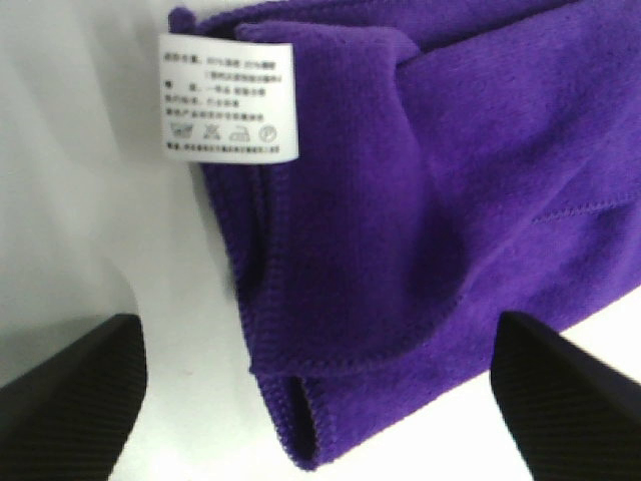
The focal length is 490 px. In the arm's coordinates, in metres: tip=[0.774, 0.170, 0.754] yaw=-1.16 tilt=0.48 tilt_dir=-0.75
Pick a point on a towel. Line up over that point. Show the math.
Towel: at (421, 200)
Going straight down, the gripper lands at: (310, 341)
Error right in the picture ≈ 0.037 m
Error up in the picture ≈ 0.033 m
Picture right, in the arm's axes = (cos(yaw), sin(yaw)) = (cos(-1.16), sin(-1.16)) = (0.399, -0.917)
Picture up, in the arm's axes = (-sin(yaw), cos(yaw)) = (0.917, 0.399)
Move = error right × picture right + error up × picture up = 0.037 × (0.399, -0.917) + 0.033 × (0.917, 0.399) = (0.045, -0.021) m
Target = tip + move = (0.774, 0.170) + (0.045, -0.021) = (0.819, 0.149) m
Length of the move = √(0.045² + (-0.021)²) = 0.050 m
Lined up already (within 0.02 m)? 0.050 ≥ 0.02, so no
